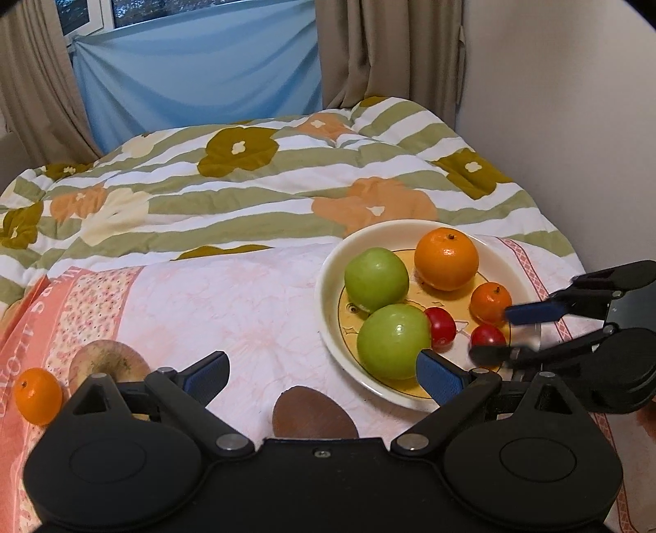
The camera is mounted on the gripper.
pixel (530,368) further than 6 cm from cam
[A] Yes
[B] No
[A] Yes
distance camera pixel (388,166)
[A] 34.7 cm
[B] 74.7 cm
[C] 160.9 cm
[B] 74.7 cm
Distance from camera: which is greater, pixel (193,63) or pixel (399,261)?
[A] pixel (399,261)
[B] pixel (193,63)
[B] pixel (193,63)
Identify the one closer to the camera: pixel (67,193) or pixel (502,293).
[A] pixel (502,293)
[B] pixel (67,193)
[A] pixel (502,293)
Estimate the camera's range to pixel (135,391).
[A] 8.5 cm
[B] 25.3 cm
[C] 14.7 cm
[A] 8.5 cm
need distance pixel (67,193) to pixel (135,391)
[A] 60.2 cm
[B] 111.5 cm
[B] 111.5 cm
